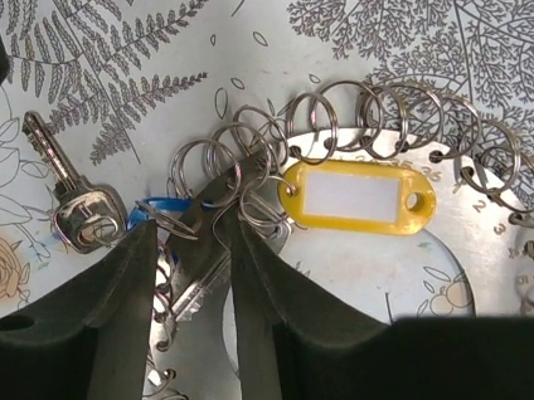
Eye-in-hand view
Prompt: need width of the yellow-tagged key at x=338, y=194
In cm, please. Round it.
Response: 2 cm

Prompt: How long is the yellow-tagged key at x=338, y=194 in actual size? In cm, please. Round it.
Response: 5 cm

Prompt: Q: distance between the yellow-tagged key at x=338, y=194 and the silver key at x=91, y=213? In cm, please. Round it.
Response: 8 cm

